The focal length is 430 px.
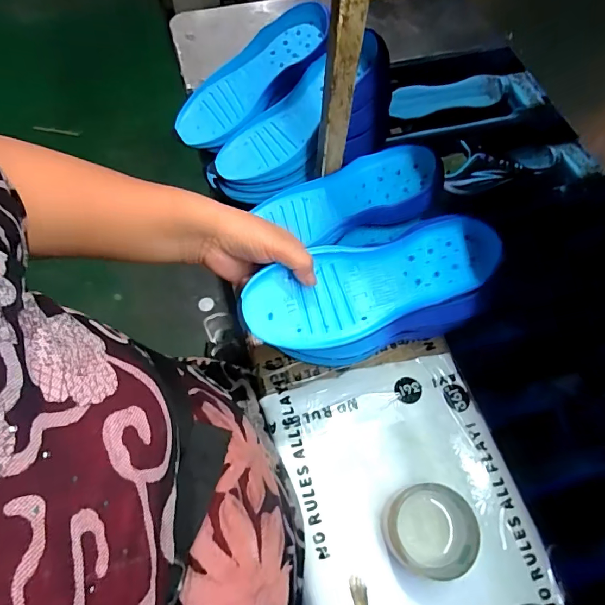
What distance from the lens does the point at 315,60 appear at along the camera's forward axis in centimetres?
54.8

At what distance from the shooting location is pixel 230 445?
0.343m

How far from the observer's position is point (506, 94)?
0.858m

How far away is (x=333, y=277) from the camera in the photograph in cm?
41.1

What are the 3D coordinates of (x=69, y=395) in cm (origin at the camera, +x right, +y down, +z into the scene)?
(-11.2, 4.5, 20.5)

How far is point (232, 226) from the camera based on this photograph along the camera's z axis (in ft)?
1.252

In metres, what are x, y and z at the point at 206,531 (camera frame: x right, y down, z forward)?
(-0.065, 0.155, 0.289)

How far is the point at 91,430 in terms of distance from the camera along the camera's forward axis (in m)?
0.205

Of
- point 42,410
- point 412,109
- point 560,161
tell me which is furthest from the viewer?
point 412,109

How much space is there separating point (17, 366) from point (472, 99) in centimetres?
94.0

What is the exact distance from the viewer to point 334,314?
414 mm

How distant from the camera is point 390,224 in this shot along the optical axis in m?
0.500

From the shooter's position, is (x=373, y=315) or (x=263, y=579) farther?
(x=373, y=315)

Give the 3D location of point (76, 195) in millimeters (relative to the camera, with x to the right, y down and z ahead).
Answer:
(-189, -90, 356)

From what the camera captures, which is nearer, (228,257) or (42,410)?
(42,410)

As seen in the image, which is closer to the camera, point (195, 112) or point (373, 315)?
point (373, 315)

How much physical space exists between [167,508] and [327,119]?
0.389 meters

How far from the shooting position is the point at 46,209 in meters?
0.351

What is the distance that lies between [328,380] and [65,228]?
0.324 meters

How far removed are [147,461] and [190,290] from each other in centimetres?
113.7

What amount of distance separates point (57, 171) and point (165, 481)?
0.273 m

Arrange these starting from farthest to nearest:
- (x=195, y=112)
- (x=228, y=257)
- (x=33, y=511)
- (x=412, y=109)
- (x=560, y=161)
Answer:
1. (x=412, y=109)
2. (x=560, y=161)
3. (x=195, y=112)
4. (x=228, y=257)
5. (x=33, y=511)

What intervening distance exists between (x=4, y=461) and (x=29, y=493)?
0.017 m
